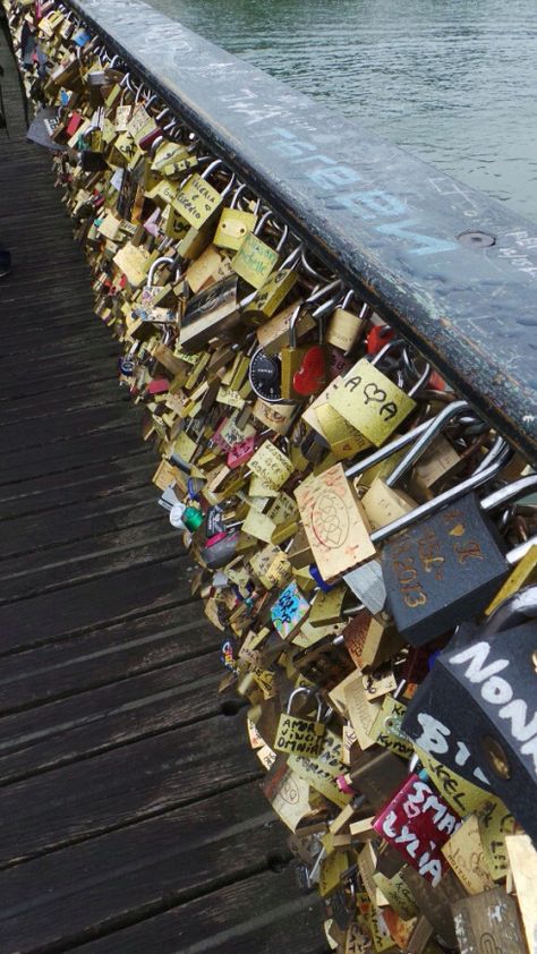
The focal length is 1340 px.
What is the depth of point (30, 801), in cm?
96.4
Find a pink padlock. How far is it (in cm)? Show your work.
Pixel: (418, 826)
Endpoints: (405, 782), (436, 884)
Span in the image = √((436 - 405)² + (884 - 782)²) = 107 px
Physical span ≈ 5.5 cm
Depth = focal length × physical span / span in the image = 1340 × 5.5 / 107 = 68.9 cm
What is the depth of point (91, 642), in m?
1.110
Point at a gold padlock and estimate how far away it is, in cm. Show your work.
Pixel: (299, 731)
Endpoints: (299, 687), (299, 755)
Span in the image = 755 - 687 = 68 px
Physical span ≈ 4.4 cm
Depth = focal length × physical span / span in the image = 1340 × 4.4 / 68 = 86.7 cm
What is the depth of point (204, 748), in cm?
100.6
